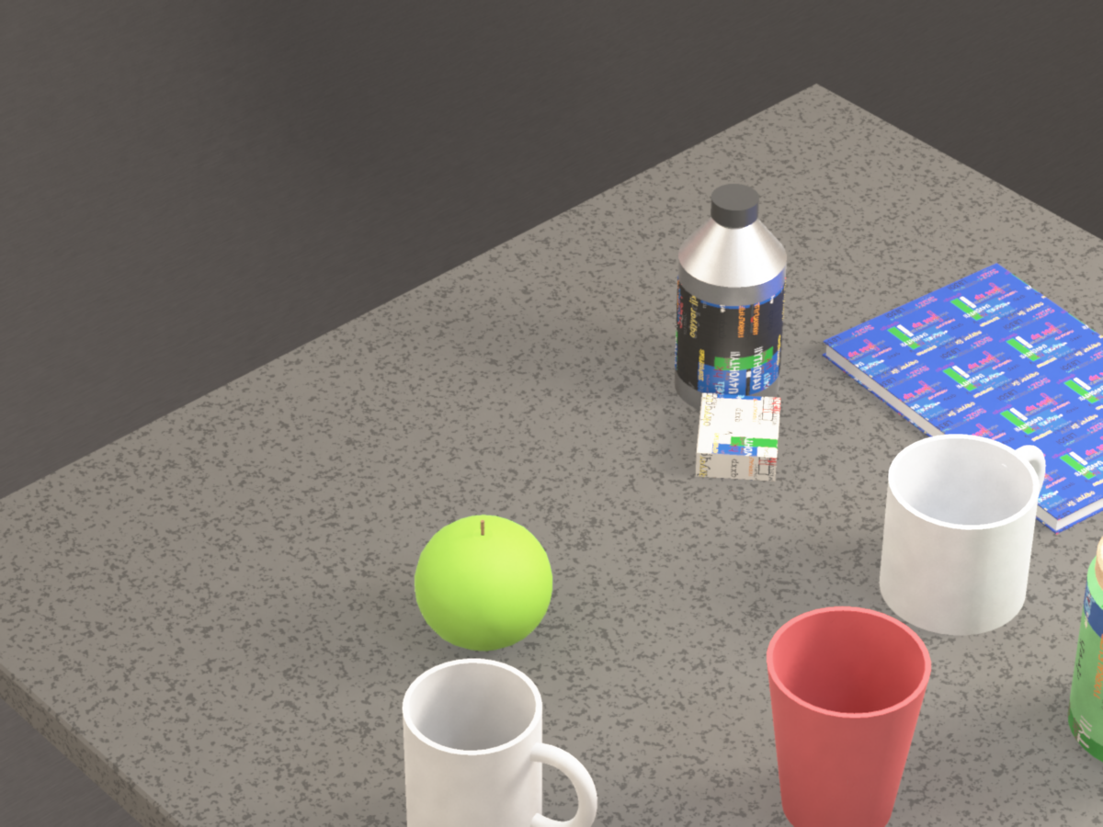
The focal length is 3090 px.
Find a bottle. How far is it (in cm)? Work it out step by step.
Position in the image: (730, 302)
Edge pixels: (727, 394), (735, 184)
Size in pixels = √((735 - 727)² + (394 - 184)²) = 210 px
Physical size ≈ 13.9 cm
Distance from the camera = focal length × physical size / size in pixels = 3090 × 13.9 / 210 = 204.5 cm
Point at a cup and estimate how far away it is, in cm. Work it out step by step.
Position in the image: (837, 747)
Edge pixels: (773, 716), (917, 716)
Size in pixels = 917 - 773 = 144 px
Physical size ≈ 7.7 cm
Distance from the camera = focal length × physical size / size in pixels = 3090 × 7.7 / 144 = 165.2 cm
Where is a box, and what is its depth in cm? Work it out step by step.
Position in the image: (738, 437)
Edge pixels: (698, 434), (776, 439)
Size in pixels = √((776 - 698)² + (439 - 434)²) = 78 px
Physical size ≈ 4.9 cm
Distance from the camera = focal length × physical size / size in pixels = 3090 × 4.9 / 78 = 194.1 cm
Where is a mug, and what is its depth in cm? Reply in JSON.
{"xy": [488, 776], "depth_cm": 162.5}
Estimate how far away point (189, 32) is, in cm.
397.3
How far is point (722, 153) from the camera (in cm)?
223.5
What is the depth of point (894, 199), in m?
2.188
